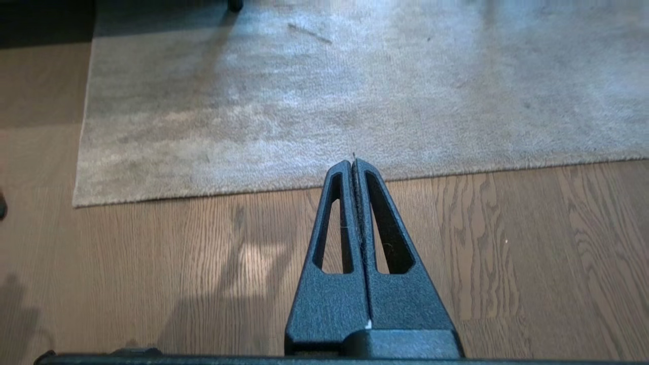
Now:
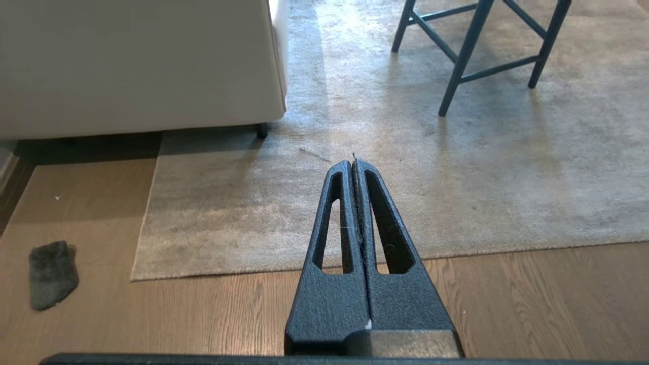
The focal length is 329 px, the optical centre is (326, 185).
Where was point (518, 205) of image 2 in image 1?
[590, 101]
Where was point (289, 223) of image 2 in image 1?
[277, 128]
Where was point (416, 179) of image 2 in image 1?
[450, 65]
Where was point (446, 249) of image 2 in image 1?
[488, 161]
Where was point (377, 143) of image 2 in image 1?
[396, 15]
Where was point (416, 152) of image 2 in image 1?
[452, 27]
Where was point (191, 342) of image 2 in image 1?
[157, 280]
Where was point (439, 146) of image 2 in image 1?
[484, 18]
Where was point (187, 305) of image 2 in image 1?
[150, 236]
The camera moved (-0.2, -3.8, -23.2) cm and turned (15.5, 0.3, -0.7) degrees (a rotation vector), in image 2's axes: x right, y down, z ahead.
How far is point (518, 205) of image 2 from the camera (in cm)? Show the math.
Same point in image 1: (590, 101)
Lens distortion: small
Corrected for the turn = (590, 101) rotated by (-15.5, -0.3, 0.7) degrees = (580, 195)
Disparity in x = 580 - 518 = 62 px
Pixels from centre = 580 - 326 = 254 px
Depth = (focal length · move right - pixels from centre · move ahead) / disparity = (329 · (-0.2) - 254 · (-23.2)) / 62 = (-65.8 - (-5892.8)) / 62 = 5827 / 62 = 94.0 cm
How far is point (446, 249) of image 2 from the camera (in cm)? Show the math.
Same point in image 1: (488, 161)
Lens distortion: small
Corrected for the turn = (488, 161) rotated by (-15.5, -0.3, 0.7) degrees = (488, 253)
Disparity in x = 488 - 446 = 42 px
Pixels from centre = 488 - 326 = 162 px
Depth = (focal length · move right - pixels from centre · move ahead) / disparity = (329 · (-0.2) - 162 · (-23.2)) / 42 = (-65.8 - (-3758.4)) / 42 = 3692.6 / 42 = 87.9 cm
